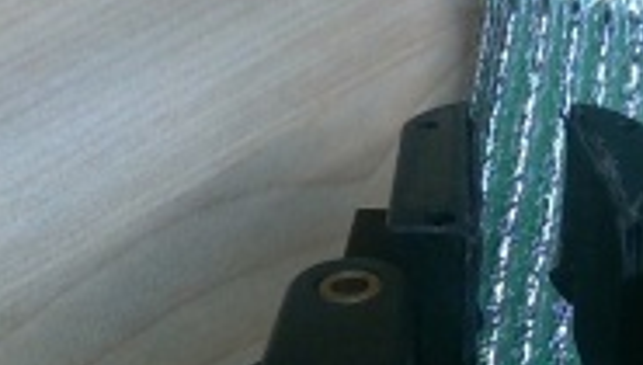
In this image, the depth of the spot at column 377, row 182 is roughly 14.5 centimeters.
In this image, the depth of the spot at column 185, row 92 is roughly 14.9 centimeters.
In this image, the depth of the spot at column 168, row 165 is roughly 14.7 centimeters.
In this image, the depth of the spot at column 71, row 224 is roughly 14.5 centimeters.
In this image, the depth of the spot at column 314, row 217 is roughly 14.5 centimeters.
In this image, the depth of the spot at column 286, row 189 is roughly 14.5 centimeters.
